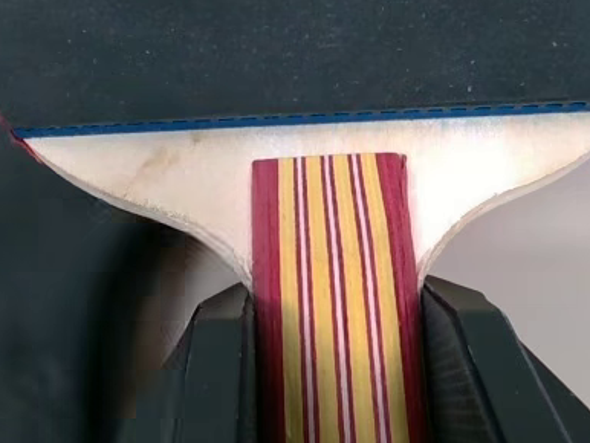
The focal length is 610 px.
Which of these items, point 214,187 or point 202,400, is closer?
point 202,400

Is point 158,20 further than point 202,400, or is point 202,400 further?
point 158,20

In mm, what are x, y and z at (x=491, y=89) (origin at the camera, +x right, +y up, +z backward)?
(34, 23, -108)

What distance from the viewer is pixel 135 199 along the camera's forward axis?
0.329ft

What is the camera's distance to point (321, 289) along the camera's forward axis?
0.281 ft

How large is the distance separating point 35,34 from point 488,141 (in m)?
0.083

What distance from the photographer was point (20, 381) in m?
0.152

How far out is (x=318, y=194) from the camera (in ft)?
0.310

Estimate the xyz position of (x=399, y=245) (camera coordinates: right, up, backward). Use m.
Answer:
(0.016, -0.004, -0.091)

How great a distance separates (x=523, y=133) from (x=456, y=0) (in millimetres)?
27

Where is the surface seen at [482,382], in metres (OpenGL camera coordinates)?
(0.020, -0.018, -0.066)

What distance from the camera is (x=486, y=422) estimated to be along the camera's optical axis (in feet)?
0.207

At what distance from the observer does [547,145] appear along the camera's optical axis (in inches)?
4.18

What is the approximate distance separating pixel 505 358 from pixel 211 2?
0.259 feet

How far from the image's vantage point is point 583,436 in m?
0.062

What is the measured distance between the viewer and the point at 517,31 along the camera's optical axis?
0.360 feet

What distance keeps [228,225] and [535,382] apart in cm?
5.1

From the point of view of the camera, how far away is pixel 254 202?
0.097m

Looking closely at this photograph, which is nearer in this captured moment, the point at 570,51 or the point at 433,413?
the point at 433,413

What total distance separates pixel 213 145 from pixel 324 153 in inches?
0.76

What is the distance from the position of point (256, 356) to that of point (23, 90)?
0.213 feet
